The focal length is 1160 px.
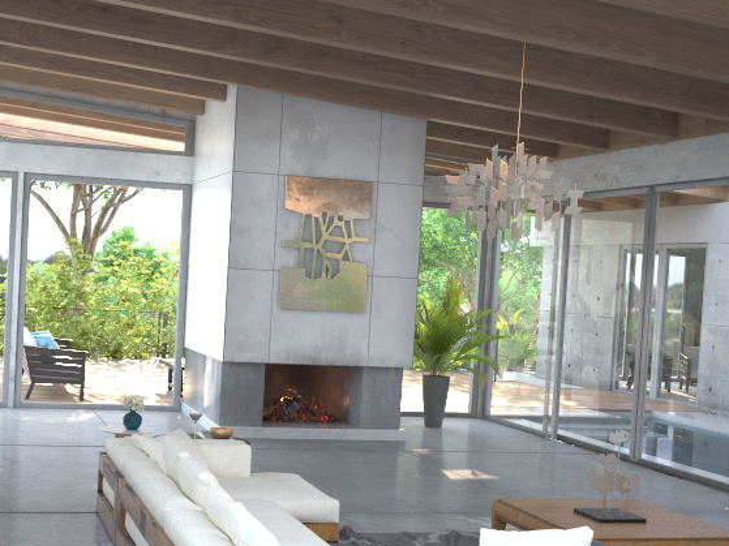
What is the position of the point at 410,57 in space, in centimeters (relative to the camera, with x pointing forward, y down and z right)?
(902, -165, 34)

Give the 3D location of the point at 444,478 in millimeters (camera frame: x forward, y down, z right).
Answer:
(9939, 1766, 677)

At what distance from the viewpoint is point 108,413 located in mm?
12818

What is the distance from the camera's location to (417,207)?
12.2m

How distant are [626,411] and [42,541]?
692 cm

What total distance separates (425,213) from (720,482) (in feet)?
17.7

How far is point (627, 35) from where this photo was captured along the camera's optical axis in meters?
8.24

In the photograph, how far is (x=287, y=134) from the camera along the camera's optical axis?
11712mm

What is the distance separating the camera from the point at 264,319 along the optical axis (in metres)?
11.7

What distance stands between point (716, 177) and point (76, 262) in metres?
6.92

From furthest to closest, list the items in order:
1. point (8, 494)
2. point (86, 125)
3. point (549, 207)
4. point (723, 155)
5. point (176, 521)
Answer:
1. point (86, 125)
2. point (723, 155)
3. point (8, 494)
4. point (549, 207)
5. point (176, 521)

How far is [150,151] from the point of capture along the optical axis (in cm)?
1334

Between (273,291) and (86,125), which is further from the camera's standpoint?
(86,125)

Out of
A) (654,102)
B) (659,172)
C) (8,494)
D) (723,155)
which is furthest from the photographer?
(659,172)

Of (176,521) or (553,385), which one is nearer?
(176,521)

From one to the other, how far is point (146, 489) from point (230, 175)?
605cm

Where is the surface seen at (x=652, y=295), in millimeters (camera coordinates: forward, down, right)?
(11618, 224, 2803)

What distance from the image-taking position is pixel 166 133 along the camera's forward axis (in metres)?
13.4

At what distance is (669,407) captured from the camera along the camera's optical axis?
442 inches

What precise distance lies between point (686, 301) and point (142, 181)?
614 cm

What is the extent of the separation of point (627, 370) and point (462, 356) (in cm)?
232

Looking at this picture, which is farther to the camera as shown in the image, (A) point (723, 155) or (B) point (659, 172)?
(B) point (659, 172)

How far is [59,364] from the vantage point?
42.8ft
